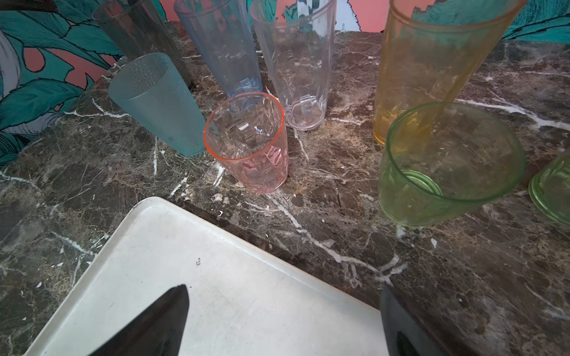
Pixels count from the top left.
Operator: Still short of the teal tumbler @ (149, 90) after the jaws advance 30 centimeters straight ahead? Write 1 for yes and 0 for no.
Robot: 0
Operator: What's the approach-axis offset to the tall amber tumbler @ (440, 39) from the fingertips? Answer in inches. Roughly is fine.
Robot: 4 inches.
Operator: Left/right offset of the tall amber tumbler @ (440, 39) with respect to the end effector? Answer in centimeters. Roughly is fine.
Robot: Right: 11 centimeters.
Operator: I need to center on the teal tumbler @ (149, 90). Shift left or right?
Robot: Left.
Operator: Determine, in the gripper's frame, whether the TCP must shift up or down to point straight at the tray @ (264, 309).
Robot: Down.
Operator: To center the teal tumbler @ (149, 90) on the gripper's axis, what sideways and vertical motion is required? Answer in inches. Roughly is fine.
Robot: Left: 6 inches and up: 3 inches.
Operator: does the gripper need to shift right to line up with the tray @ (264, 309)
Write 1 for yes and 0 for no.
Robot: 0
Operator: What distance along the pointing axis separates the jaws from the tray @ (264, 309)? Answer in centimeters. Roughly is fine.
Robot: 6 centimeters.
